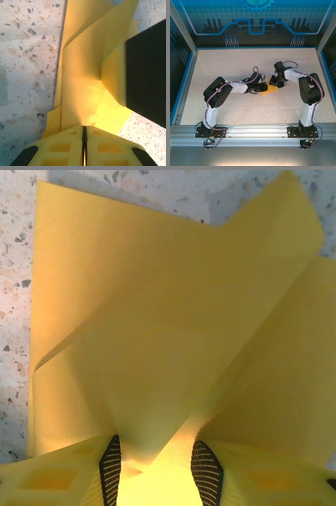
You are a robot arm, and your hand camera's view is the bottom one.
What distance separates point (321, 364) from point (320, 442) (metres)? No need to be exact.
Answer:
That's roughly 0.02 metres.
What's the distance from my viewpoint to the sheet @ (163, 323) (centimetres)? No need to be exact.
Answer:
Close to 8 centimetres.
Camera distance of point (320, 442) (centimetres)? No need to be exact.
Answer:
Estimated at 8 centimetres.
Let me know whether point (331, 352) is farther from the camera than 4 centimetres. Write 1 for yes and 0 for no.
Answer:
1
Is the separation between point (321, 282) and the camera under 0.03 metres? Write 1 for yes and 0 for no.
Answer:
0
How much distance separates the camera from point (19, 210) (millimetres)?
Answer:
80 millimetres or so.
